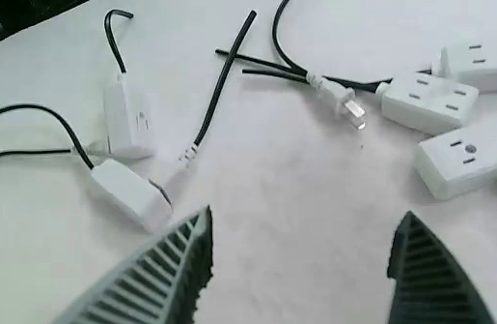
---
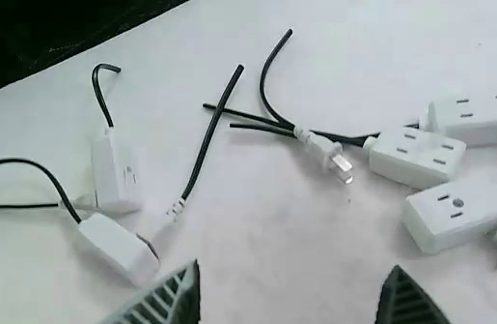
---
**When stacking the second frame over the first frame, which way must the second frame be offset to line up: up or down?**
Up.

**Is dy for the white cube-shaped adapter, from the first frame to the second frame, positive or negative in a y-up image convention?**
Negative.

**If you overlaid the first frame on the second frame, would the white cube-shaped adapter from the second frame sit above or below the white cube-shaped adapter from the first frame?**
Below.

